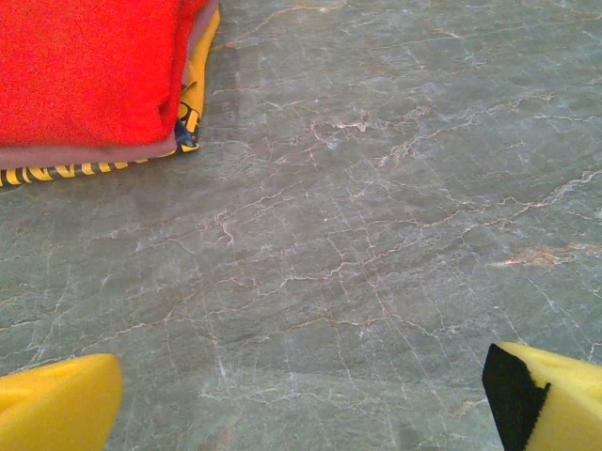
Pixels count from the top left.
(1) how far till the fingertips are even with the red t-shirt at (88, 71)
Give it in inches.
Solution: 5.3 in.
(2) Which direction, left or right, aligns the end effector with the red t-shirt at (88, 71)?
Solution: Left.
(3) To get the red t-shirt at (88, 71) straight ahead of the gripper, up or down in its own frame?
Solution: Up.
